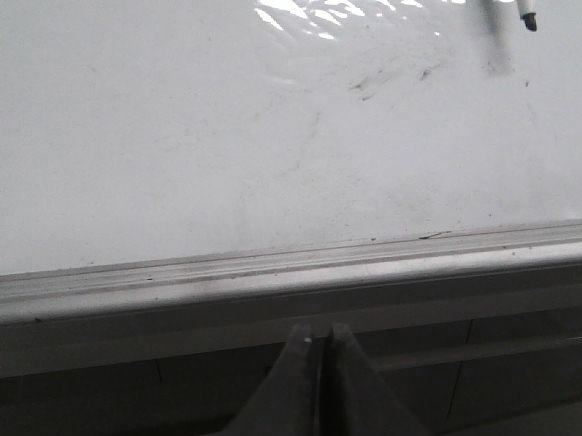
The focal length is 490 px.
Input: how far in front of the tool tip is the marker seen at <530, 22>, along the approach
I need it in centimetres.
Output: 15.0 centimetres
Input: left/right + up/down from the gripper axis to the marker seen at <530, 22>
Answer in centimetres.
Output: right: 10.0 centimetres; up: 7.7 centimetres
